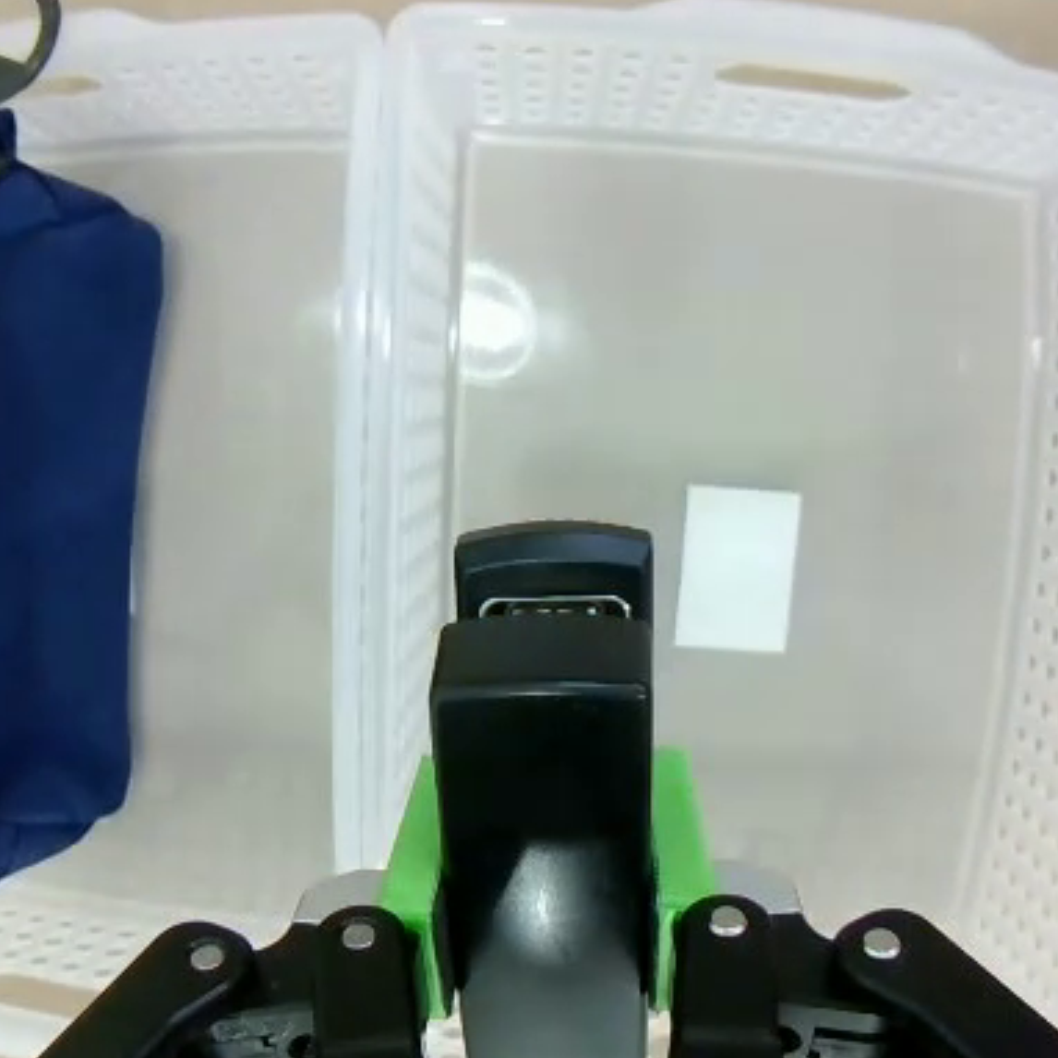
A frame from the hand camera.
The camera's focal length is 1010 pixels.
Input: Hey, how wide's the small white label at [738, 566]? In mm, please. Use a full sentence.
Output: A grasp on the small white label at [738, 566] requires a jaw opening of about 35 mm.
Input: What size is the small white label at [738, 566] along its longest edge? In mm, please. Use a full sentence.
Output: Measured end to end, the small white label at [738, 566] is approximately 49 mm.
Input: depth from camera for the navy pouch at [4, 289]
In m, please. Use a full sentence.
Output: The camera is separated from the navy pouch at [4, 289] by 0.227 m.
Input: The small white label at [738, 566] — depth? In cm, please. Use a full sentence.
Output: The distance from the camera to the small white label at [738, 566] is 30.5 cm.
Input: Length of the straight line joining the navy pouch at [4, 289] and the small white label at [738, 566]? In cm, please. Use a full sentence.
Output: From the navy pouch at [4, 289] to the small white label at [738, 566] it is 22.5 cm.
